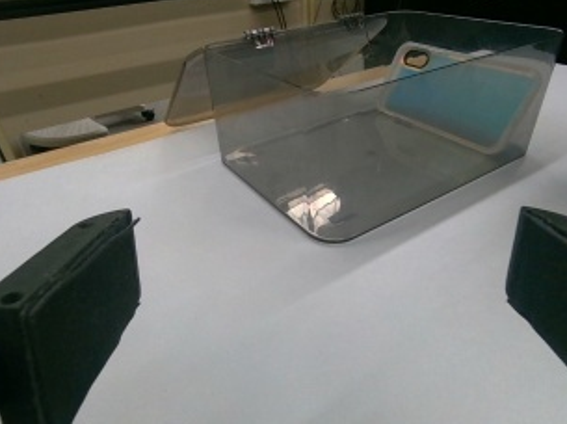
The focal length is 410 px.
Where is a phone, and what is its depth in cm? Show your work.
Pixel: (458, 93)
Endpoints: (442, 134), (475, 53)
Apparent size = sqrt((475 - 442)**2 + (134 - 53)**2) = 87 px
Real size ~ 5.1 cm
Distance = focal length * real size / apparent size = 410 * 5.1 / 87 = 24.0 cm
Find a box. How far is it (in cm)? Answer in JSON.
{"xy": [376, 106], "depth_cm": 21.4}
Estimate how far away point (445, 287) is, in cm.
22.0
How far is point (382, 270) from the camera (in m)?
0.234
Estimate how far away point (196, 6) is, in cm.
135.1
